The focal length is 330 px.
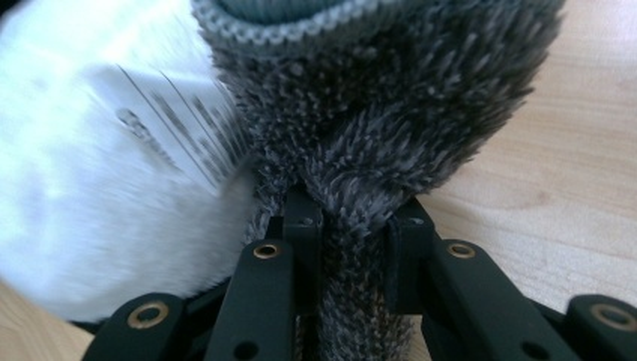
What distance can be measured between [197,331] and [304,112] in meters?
0.050

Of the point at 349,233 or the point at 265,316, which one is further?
the point at 349,233

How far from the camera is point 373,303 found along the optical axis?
0.084 meters

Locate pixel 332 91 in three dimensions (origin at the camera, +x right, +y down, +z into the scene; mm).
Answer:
(3, -18, 67)

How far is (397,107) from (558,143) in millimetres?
112

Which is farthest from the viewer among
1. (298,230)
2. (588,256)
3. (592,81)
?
(592,81)

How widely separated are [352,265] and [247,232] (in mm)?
35

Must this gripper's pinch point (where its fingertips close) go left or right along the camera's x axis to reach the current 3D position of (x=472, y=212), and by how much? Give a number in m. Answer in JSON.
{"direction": "right", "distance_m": 0.058}

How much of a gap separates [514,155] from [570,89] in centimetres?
4.0

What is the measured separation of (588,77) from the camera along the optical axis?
0.145 meters

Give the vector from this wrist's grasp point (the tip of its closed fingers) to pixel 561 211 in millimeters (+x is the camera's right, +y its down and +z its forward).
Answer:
(88, 6, 16)

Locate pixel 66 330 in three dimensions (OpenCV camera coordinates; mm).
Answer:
(-157, 94, 203)

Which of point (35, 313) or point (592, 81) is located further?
point (35, 313)

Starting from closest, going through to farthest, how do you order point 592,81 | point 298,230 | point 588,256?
point 298,230, point 588,256, point 592,81

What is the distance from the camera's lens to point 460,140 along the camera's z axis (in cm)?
7.0

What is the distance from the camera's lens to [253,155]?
9.0 cm

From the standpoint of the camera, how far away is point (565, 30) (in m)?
0.158

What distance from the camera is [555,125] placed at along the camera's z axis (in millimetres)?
142

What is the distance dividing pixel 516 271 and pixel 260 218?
10.1cm

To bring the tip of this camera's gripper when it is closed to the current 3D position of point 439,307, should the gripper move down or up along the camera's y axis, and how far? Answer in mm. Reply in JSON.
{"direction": "down", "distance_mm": 20}

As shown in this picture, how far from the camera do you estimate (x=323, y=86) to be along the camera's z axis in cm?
6.6

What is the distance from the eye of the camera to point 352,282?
8.2cm

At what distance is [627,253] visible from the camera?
11.6cm

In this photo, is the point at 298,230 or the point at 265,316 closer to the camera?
the point at 265,316

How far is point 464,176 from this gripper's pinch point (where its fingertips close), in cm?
6.9

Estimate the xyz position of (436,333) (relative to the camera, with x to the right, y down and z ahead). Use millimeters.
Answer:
(25, 32, 68)

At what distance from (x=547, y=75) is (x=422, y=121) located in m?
0.126
